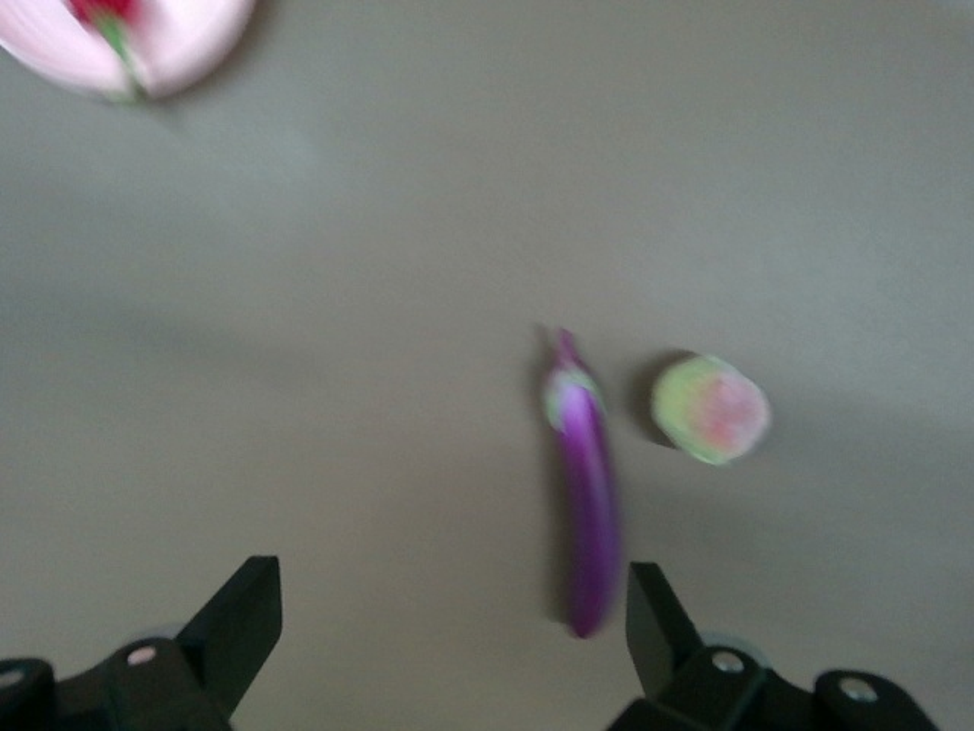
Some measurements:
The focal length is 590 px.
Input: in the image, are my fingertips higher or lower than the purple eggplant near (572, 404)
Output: lower
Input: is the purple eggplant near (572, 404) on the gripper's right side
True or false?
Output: true
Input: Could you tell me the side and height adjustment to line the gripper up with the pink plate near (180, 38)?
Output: 19.5 cm to the left; 26.1 cm up
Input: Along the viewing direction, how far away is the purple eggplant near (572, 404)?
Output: 41.9 cm
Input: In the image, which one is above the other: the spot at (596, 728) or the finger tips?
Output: the finger tips
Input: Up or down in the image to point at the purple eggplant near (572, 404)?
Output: up
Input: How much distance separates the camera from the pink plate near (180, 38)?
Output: 38.4 cm
